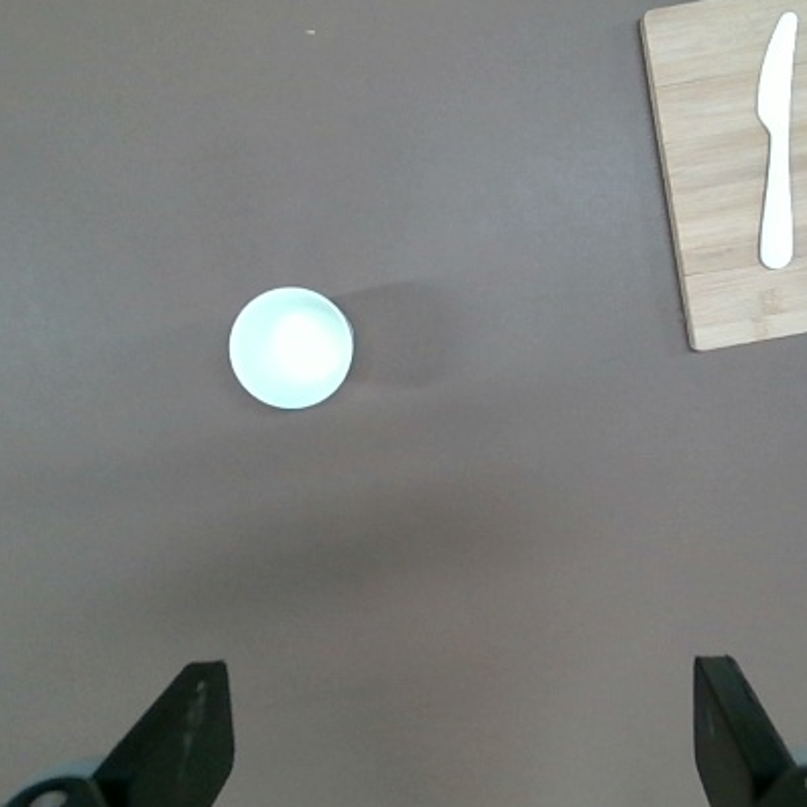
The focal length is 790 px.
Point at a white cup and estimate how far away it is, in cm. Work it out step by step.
Location: (289, 340)
Edge pixels: (230, 347), (352, 347)
Size in pixels = 352 − 230 = 122 px
Physical size ≈ 7.9 cm
Distance from the camera = focal length × physical size / size in pixels = 790 × 7.9 / 122 = 51.2 cm
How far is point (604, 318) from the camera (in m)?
0.57
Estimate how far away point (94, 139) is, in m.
0.55
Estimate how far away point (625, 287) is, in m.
0.57
